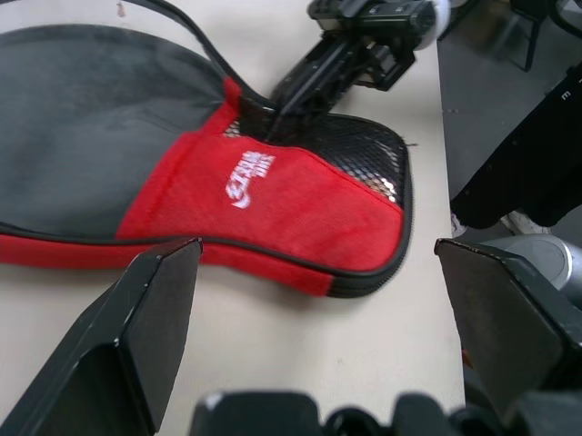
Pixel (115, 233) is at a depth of 147 mm.
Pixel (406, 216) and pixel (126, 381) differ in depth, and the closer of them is pixel (126, 381).
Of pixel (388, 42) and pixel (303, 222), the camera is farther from pixel (388, 42).
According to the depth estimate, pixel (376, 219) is 167 mm from the camera.
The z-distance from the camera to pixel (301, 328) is 160 mm.
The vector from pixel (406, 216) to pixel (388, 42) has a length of 95 mm.
